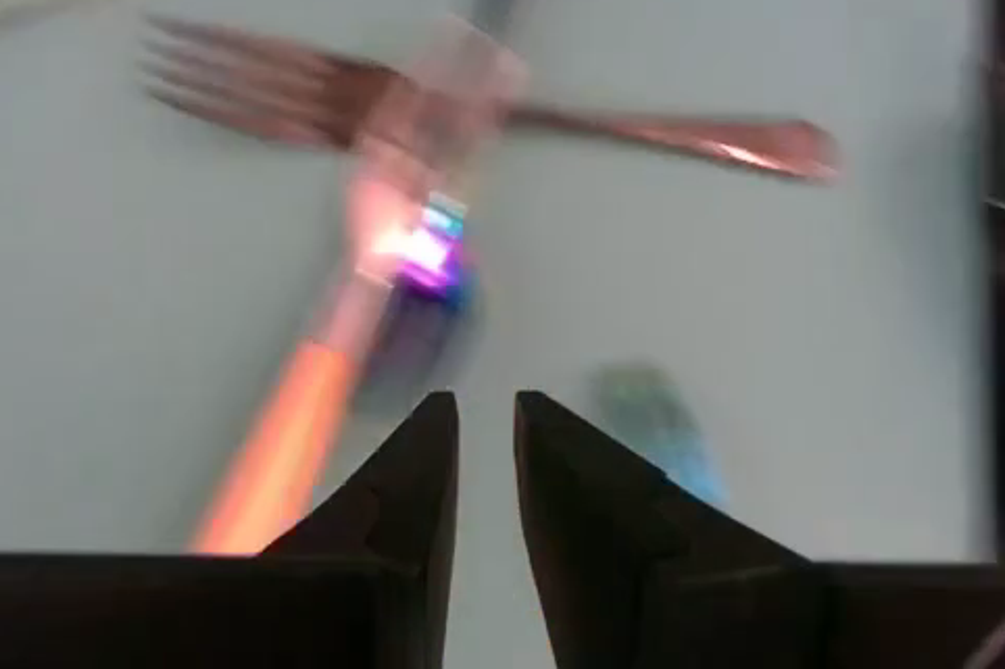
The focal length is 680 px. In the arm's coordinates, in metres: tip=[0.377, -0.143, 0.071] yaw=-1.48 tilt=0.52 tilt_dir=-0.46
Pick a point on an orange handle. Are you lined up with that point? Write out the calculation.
Orange handle: at (261, 499)
Spot straight below the gripper: (376, 395)
Offset right in the picture ≈ -0.030 m
Offset up in the picture ≈ -0.024 m
Picture right, in the arm's axes = (cos(yaw), sin(yaw)) = (cos(-1.48), sin(-1.48)) = (0.091, -0.996)
Picture up, in the arm's axes = (-sin(yaw), cos(yaw)) = (0.996, 0.091)
Move = offset right · picture right + offset up · picture up = -0.030 · (0.091, -0.996) + (-0.024) · (0.996, 0.091) = (-0.027, 0.028) m
New position = tip + move = (0.377, -0.143) + (-0.027, 0.028) = (0.350, -0.115) m
Length of the move = √((-0.027)² + 0.028²) = 0.039 m
Lined up (within 0.02 m)? 0.039 ≥ 0.02, so no
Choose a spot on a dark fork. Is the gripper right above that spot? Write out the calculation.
Dark fork: at (290, 92)
Spot straight below the gripper: (376, 395)
Offset right in the picture ≈ -0.025 m
Offset up in the picture ≈ 0.082 m
Picture right, in the arm's axes = (cos(yaw), sin(yaw)) = (cos(-1.48), sin(-1.48)) = (0.091, -0.996)
Picture up, in the arm's axes = (-sin(yaw), cos(yaw)) = (0.996, 0.091)
Move = offset right · picture right + offset up · picture up = -0.025 · (0.091, -0.996) + 0.082 · (0.996, 0.091) = (0.079, 0.032) m
New position = tip + move = (0.377, -0.143) + (0.079, 0.032) = (0.456, -0.111) m
Length of the move = √(0.079² + 0.032²) = 0.085 m
Lined up (within 0.02 m)? 0.085 ≥ 0.02, so no
